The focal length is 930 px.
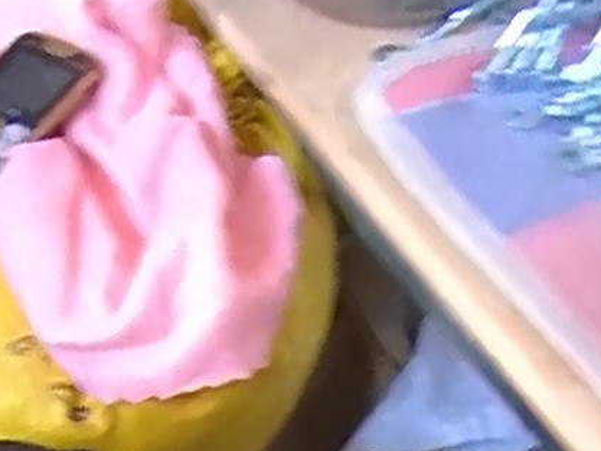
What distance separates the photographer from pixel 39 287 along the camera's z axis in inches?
17.37

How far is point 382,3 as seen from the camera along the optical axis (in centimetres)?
48.9

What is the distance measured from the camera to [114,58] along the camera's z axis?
1.667 ft

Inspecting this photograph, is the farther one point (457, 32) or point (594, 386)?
point (457, 32)

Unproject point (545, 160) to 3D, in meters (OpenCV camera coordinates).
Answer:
(0.110, -0.029, 0.419)

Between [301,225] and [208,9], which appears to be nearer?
[301,225]

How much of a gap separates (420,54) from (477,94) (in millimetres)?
40

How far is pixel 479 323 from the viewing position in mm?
373

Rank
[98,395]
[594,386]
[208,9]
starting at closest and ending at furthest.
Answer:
[594,386] < [98,395] < [208,9]

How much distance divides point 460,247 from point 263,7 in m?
0.209

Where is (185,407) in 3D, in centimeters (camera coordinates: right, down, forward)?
(-5.5, 8.6, 44.4)

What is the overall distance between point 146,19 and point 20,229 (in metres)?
0.141

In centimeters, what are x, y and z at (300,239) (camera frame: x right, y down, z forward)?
(0.0, 0.7, 48.0)

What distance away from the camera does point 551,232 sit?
0.390 m

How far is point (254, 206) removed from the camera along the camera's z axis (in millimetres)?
471

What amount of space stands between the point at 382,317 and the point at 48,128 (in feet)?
0.762

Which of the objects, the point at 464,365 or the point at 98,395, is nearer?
the point at 98,395

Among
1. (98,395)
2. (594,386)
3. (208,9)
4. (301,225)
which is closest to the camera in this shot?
(594,386)

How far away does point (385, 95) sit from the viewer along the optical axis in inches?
17.56

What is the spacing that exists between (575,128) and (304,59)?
141 mm

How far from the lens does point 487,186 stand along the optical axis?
1.327 feet

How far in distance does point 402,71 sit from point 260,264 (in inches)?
4.73

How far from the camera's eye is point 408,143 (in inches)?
16.59
